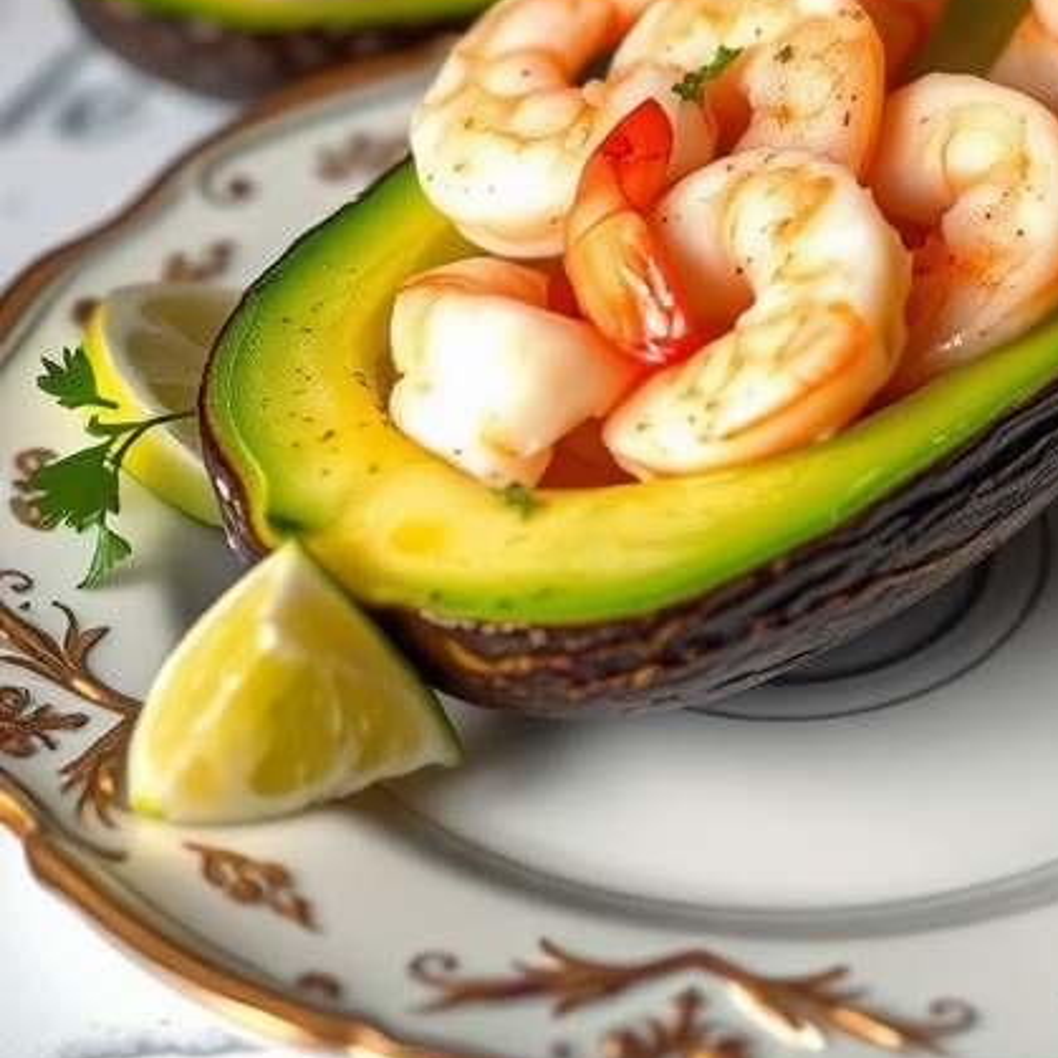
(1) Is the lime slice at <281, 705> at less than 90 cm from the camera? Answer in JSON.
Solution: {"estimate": true}
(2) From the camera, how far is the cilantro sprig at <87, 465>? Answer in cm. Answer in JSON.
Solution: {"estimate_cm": 49.4}
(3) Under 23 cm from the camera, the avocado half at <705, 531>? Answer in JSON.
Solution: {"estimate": false}
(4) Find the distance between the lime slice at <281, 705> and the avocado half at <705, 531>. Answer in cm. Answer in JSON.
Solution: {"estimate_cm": 4.4}
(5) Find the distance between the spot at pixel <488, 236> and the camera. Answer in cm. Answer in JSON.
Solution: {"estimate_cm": 48.9}
